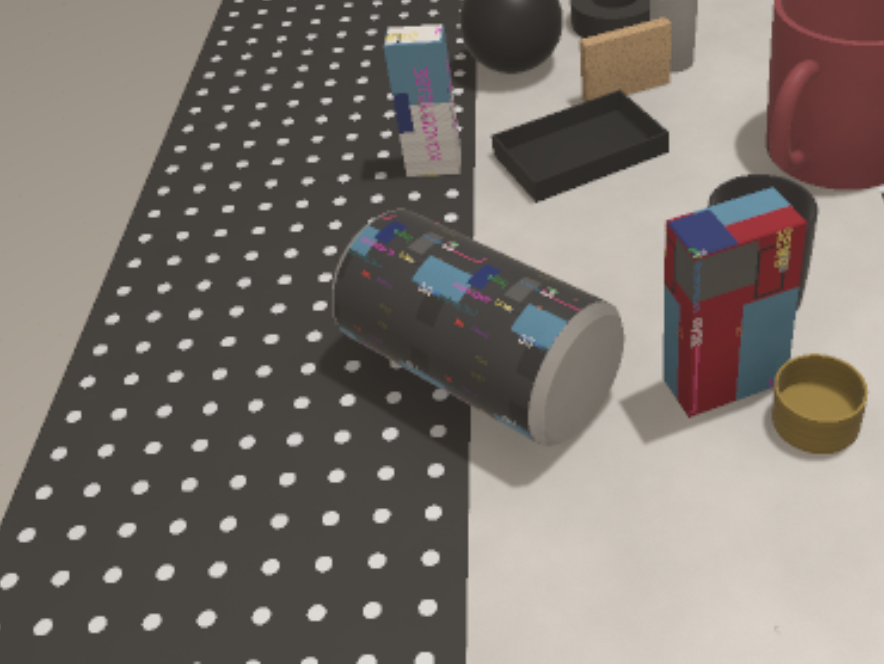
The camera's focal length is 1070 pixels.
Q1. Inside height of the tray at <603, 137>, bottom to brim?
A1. Roughly 12 mm.

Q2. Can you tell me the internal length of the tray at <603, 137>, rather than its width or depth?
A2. Roughly 84 mm.

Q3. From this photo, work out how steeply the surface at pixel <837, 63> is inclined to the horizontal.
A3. Roughly 89°.

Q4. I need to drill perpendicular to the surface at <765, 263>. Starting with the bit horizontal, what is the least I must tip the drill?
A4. Roughly 0°.

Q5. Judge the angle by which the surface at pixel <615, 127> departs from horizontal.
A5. Roughly 1°.

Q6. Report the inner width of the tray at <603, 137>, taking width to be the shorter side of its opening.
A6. Roughly 51 mm.

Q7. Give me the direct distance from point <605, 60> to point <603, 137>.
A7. Roughly 49 mm.

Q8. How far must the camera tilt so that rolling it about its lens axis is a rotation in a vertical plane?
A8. Roughly 45°.

